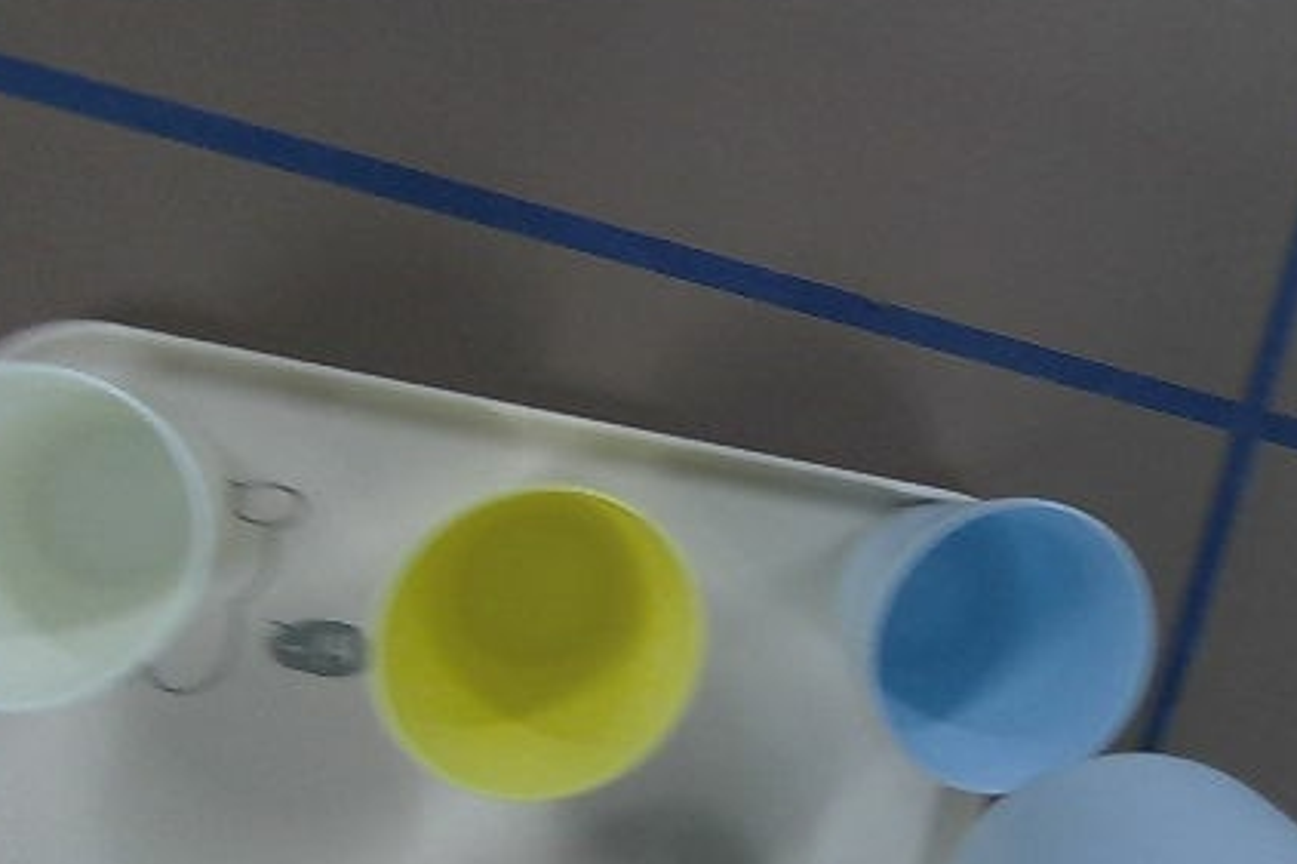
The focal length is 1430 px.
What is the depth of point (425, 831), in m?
0.416
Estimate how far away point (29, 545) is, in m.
0.362
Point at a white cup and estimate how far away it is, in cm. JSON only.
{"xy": [38, 518], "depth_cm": 37.0}
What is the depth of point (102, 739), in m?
0.392
